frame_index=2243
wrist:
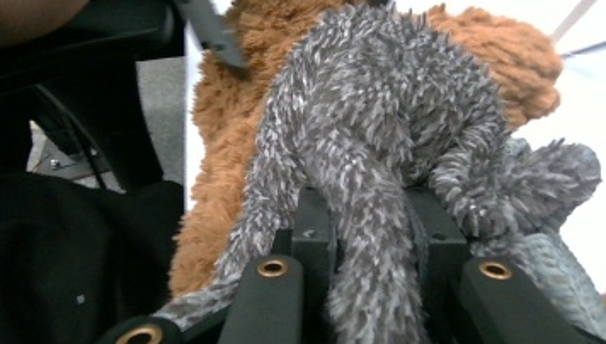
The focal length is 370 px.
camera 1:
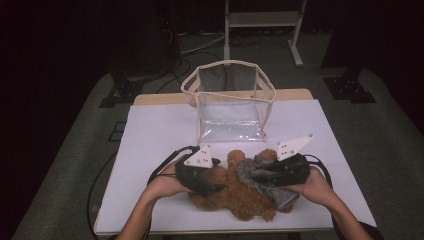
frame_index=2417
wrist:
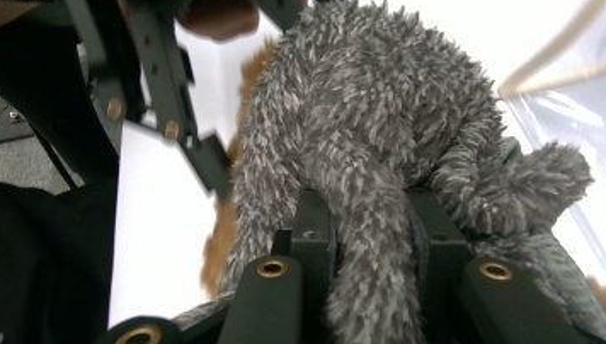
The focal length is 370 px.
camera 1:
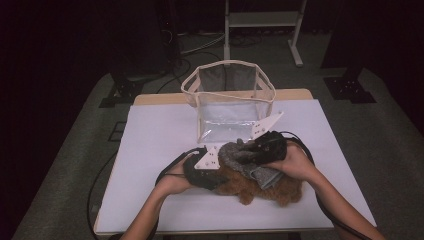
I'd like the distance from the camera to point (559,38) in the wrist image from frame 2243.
27.2 centimeters.

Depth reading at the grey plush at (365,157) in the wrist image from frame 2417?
8.4 centimeters.

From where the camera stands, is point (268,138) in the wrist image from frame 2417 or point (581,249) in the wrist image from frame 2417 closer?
Point (268,138) in the wrist image from frame 2417.

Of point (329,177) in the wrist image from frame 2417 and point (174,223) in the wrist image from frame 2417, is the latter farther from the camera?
Yes.

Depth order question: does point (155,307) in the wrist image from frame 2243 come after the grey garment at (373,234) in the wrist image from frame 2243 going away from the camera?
Yes.

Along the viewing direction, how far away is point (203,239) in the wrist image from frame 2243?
17.0 centimeters.

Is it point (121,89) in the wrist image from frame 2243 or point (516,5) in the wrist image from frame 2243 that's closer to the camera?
Point (516,5) in the wrist image from frame 2243.

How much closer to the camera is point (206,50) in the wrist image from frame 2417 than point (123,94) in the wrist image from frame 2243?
9.8 centimeters.

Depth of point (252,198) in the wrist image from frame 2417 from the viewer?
9.7 centimeters.

